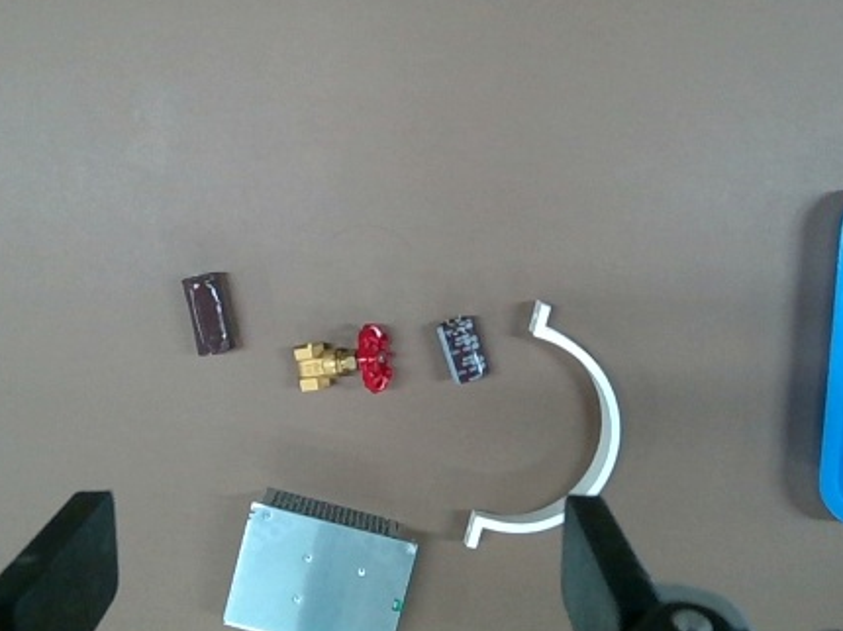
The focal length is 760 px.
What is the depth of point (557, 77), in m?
0.600
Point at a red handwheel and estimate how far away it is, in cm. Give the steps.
Location: (373, 339)
Opposite edges: (371, 324), (376, 392)
Span in pixels = √((376 - 371)² + (392 - 324)²) = 68 px
True span ≈ 5.1 cm
Depth = focal length · true span / span in pixels = 760 · 5.1 / 68 = 57.0 cm
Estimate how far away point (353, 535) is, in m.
0.572
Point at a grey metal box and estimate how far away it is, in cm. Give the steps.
Location: (322, 579)
Opposite edges: (240, 554), (404, 596)
Span in pixels = √((404 - 240)² + (596 - 554)²) = 169 px
True span ≈ 12.7 cm
Depth = focal length · true span / span in pixels = 760 · 12.7 / 169 = 57.1 cm
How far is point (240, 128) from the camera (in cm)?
60.2
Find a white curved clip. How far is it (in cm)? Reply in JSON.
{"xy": [547, 516], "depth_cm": 59.0}
